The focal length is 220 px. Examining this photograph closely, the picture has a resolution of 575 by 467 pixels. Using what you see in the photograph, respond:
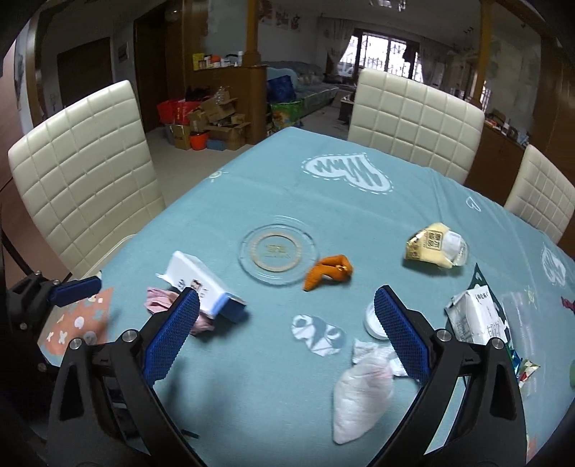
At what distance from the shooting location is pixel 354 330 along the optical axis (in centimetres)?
18.2

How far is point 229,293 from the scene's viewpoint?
16.2cm

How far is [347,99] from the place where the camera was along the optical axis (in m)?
2.824

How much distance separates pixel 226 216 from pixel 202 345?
16.8cm

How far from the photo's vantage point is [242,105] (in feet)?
6.450

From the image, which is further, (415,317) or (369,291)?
(369,291)

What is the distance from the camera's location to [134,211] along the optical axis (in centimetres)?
54.4

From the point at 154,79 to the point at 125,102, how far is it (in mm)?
3090

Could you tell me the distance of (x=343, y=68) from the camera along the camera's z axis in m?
4.373

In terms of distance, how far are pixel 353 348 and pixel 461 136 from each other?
2.097 feet

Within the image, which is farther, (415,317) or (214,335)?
(214,335)

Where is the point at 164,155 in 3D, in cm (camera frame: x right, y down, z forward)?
(-137.3, -83.4, 210.4)

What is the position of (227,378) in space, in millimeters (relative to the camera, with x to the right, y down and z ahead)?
(-48, 120, 146)

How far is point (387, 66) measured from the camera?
3.877 metres

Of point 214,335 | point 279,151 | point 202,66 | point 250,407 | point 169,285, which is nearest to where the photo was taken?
point 250,407

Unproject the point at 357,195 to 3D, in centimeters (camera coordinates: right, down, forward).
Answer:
(10.9, -5.4, 33.1)

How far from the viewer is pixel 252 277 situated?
22.0 centimetres

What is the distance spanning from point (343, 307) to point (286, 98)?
106.06 inches

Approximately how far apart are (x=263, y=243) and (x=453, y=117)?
2.052ft

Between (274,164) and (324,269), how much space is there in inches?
9.64

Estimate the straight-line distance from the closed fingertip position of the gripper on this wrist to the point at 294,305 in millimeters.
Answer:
78

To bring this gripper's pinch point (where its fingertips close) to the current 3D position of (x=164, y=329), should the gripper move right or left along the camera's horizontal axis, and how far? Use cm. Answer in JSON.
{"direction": "left", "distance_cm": 5.0}

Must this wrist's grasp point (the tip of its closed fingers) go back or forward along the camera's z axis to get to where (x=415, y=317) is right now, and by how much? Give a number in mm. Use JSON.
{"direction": "back", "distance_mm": 52}

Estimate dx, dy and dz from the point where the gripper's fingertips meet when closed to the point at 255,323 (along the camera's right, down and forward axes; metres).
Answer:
(-0.029, 0.047, 0.055)

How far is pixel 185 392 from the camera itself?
0.430 ft

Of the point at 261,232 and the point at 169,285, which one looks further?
the point at 261,232

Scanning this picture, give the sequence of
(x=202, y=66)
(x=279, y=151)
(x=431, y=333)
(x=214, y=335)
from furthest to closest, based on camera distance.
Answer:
(x=202, y=66), (x=279, y=151), (x=214, y=335), (x=431, y=333)
